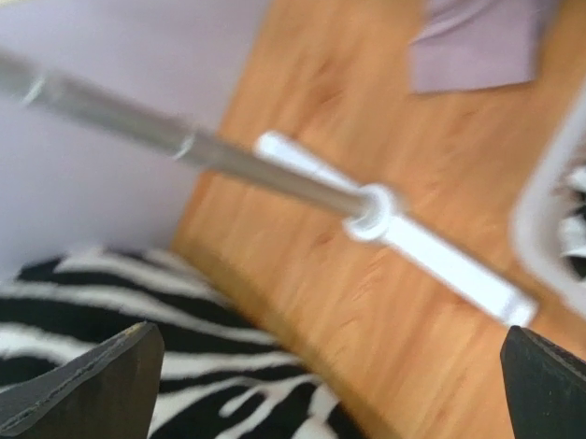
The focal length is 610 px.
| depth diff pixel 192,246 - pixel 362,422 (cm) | 22.4 |
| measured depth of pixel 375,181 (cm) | 61.9 |
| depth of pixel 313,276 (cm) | 65.9 |
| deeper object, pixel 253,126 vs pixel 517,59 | pixel 253,126 |
